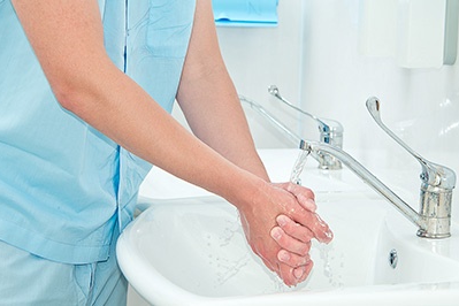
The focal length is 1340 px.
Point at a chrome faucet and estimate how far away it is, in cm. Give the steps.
Position in the image: (428, 176)
Edges: (301, 140), (449, 215)
Span in pixels = sqrt((449 - 301)**2 + (215 - 140)**2) = 166 px
Real span ~ 24.0 cm
Distance = focal length * real span / span in pixels = 1340 * 24.0 / 166 = 193.7 cm
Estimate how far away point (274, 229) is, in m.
1.786
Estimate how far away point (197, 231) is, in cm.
211.1
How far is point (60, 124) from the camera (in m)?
1.822
